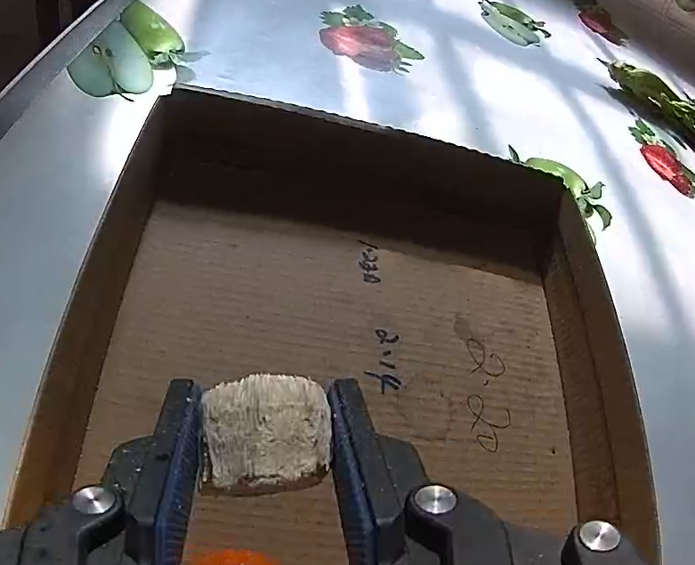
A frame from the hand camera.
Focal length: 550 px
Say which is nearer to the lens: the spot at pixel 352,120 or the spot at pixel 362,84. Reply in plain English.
Pretty sure it's the spot at pixel 352,120.
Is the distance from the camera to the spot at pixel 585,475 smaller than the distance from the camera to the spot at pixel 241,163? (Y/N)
Y
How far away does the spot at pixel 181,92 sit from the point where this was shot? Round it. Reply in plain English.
Estimated at 22cm.
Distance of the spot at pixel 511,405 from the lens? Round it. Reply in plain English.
The spot at pixel 511,405 sits about 22cm away.
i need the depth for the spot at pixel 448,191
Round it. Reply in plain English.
26cm.
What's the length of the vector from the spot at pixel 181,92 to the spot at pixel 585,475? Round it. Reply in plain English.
~24cm
